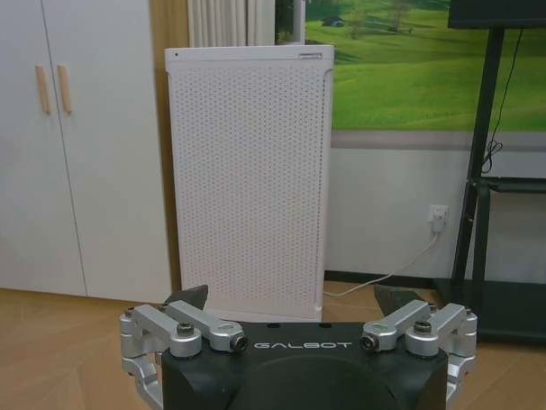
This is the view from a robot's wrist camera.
the depth at point x=517, y=197?
1: 1.58 m 2: 1.09 m 3: 3.33 m 4: 2.30 m
1
How far into the scene is point x=403, y=207, counting from the camera?
1: 1.14 m 2: 1.68 m
2
If I'm looking through this camera, how far away is point x=138, y=268?
1: 0.78 m 2: 1.44 m
2
what is distance of point x=369, y=52 to the camera
1: 1.54 m 2: 0.43 m 3: 0.81 m 4: 2.92 m
1
What depth does the camera see point x=205, y=77 at?
1: 2.04 m 2: 3.54 m 3: 1.17 m 4: 6.16 m
3
Depth estimate for point x=150, y=270, please.
1: 0.36 m 2: 1.43 m 3: 0.72 m
2
depth from camera for point x=486, y=195
1: 0.65 m 2: 0.45 m 3: 1.36 m 4: 0.94 m
3
